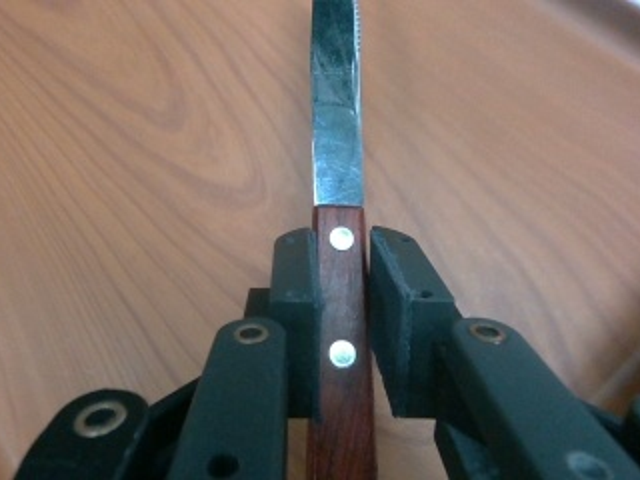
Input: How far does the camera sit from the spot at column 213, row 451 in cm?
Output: 4.7
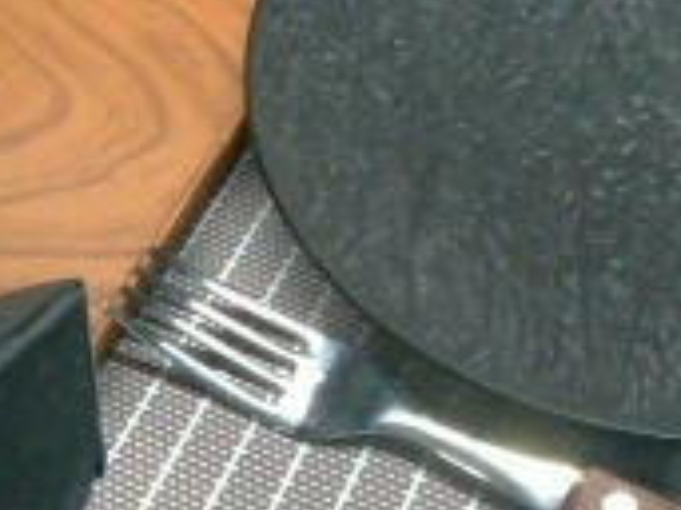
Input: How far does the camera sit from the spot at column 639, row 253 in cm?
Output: 18.8
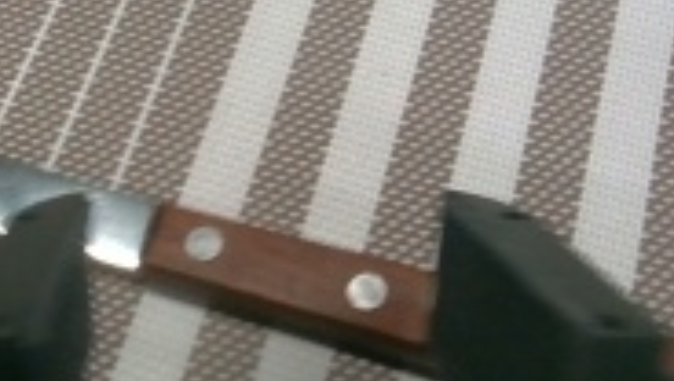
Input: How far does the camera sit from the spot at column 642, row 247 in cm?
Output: 15.1
